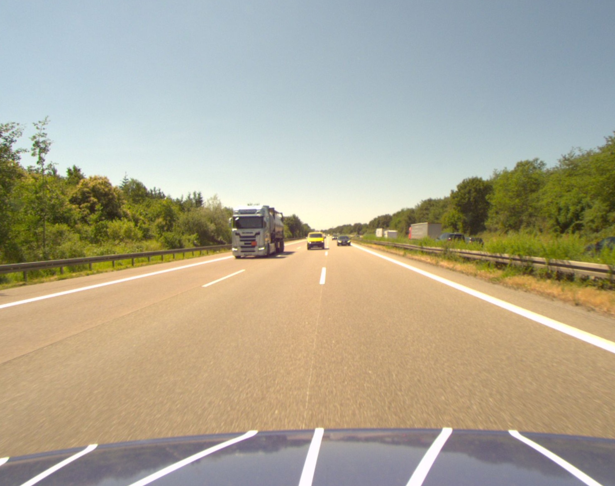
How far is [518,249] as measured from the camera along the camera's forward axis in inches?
486

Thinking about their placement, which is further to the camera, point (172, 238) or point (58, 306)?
point (172, 238)

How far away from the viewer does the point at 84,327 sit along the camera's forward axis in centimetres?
751

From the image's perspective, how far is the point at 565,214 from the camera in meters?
43.8

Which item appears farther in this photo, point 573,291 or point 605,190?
point 605,190

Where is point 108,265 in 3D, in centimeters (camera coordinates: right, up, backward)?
(-1197, -135, -2331)

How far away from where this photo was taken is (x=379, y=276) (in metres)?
14.2

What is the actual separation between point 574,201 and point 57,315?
50884mm

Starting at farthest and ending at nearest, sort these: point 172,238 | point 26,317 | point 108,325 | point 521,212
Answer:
point 521,212 > point 172,238 > point 26,317 > point 108,325

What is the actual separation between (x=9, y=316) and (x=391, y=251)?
88.1 ft

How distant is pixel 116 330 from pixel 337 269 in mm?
11284

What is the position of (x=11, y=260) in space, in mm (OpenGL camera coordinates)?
(-14349, -833, -18928)

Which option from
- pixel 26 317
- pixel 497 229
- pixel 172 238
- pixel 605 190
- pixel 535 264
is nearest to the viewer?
pixel 26 317

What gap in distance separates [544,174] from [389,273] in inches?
2286

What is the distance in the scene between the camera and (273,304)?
915 cm

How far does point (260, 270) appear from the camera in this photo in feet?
60.5

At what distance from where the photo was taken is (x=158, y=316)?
329 inches

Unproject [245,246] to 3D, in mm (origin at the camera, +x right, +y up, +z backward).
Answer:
(-4430, -237, -27384)

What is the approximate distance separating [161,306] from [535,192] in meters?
58.7

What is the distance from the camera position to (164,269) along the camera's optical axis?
20625 mm

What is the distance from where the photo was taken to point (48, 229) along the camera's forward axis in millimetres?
28244

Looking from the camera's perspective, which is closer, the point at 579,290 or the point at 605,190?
the point at 579,290

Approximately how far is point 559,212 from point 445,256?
118 ft
